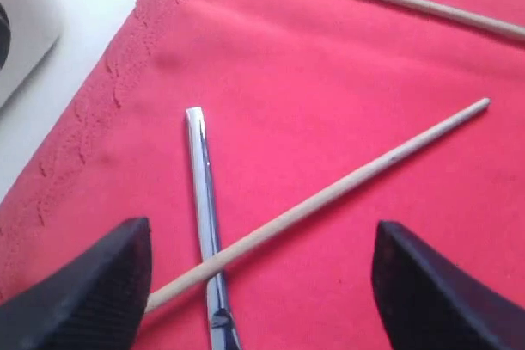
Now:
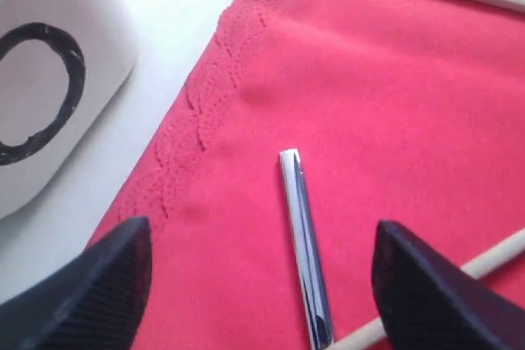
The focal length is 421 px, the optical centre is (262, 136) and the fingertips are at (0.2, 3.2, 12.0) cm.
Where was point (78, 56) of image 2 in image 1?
[4, 20]
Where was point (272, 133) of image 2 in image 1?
[180, 94]
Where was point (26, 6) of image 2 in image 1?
out of view
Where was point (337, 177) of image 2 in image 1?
[233, 130]
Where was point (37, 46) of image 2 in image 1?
out of view
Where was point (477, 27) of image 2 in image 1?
[353, 11]
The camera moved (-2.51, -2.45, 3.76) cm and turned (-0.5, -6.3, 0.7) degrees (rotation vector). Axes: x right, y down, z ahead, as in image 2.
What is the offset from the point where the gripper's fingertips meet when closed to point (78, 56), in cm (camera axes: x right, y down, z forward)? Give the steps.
In image 1: (4, 20)
Lens distortion: small
Corrected for the turn = (4, 20) rotated by (0.5, 6.3, -0.7) degrees = (62, 26)
Disparity in y = 26 − 56 = -30 px
Pixels from centre = 26 − 136 = -110 px
Depth = (focal length × move down − pixels from centre × move ahead) / disparity = (421 × (-2.45) − (-110) × 3.76) / (-30) = (-1031.45 − (-413.6)) / (-30) = -617.85 / (-30) = 20.6 cm
Right of the camera ≈ -8.8 cm
Down from the camera ≈ -3.8 cm
Offset = (right, down, depth) − fingertips = (-8.8, -3.8, 20.6) − (0.2, 3.2, 12.0) = (-9.0, -7.0, 8.6) cm
Between the fingers? no
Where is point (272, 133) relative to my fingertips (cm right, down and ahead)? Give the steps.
In image 1: (180, 94)
Lens distortion: small
Corrected for the turn = (180, 94) rotated by (0.5, 6.3, -0.7) degrees = (227, 92)
Disparity in x = 227 − 272 = -45 px
Pixels from centre = 227 − 262 = -35 px
Depth = (focal length × move right − pixels from centre × move ahead) / disparity = (421 × (-2.51) − (-35) × 3.76) / (-45) = (-1056.71 − (-131.6)) / (-45) = -925.11 / (-45) = 20.6 cm
Right of the camera = (x − centre x) × depth / focal length = (272 − 262) × 20.6 / 421 = 0.5 cm
Down from the camera = (y − centre y) × depth / focal length = (133 − 136) × 20.6 / 421 = -0.1 cm
Offset = (right, down, depth) − fingertips = (0.5, -0.1, 20.6) − (0.2, 3.2, 12.0) = (0.3, -3.3, 8.6) cm
Between the fingers? no
